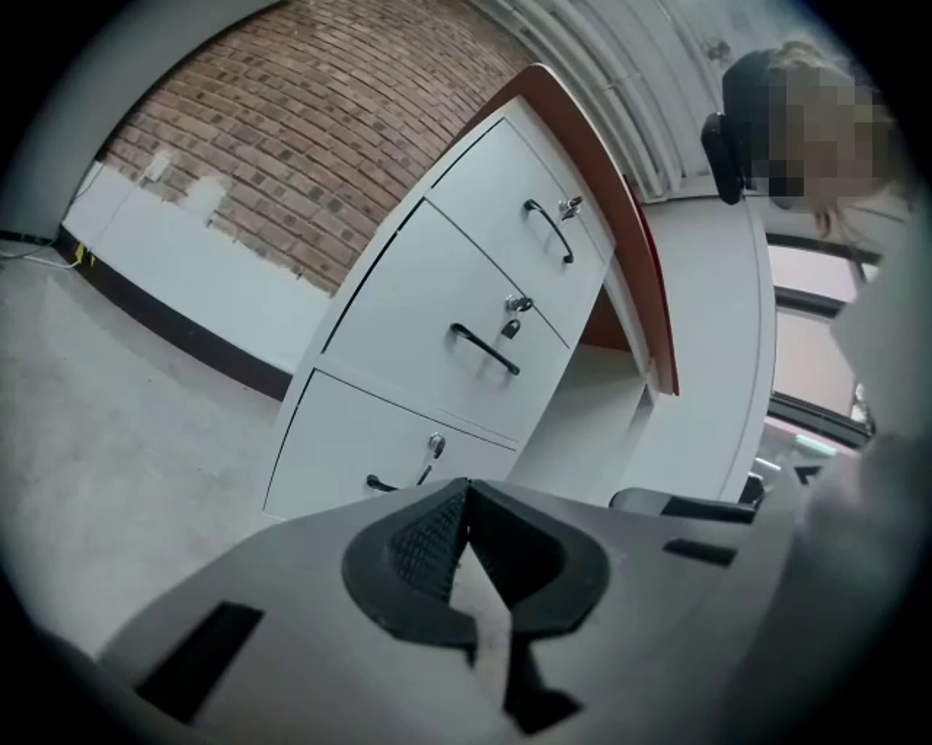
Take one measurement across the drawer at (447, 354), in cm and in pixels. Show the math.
True span ≈ 17.1 cm
Edges: (421, 402), (496, 267)
Span in pixels = √((496 − 421)² + (402 − 267)²) = 154 px
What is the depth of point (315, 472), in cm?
18.4
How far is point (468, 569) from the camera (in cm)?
34.1
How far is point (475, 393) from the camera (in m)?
0.261
